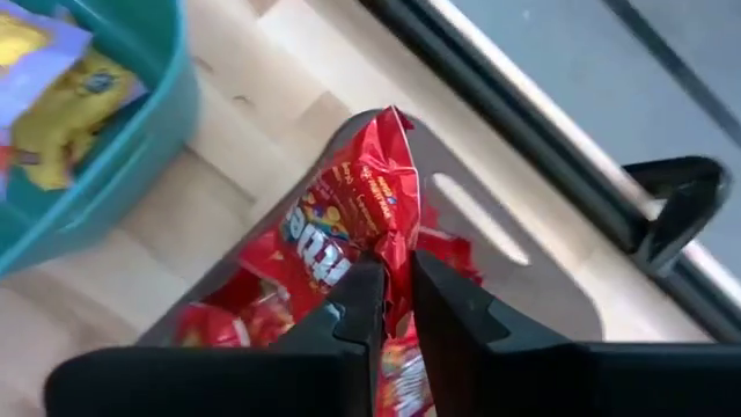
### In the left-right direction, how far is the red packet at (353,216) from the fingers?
Left 1.5 centimeters

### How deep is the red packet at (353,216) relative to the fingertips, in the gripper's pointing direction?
0.6 centimeters

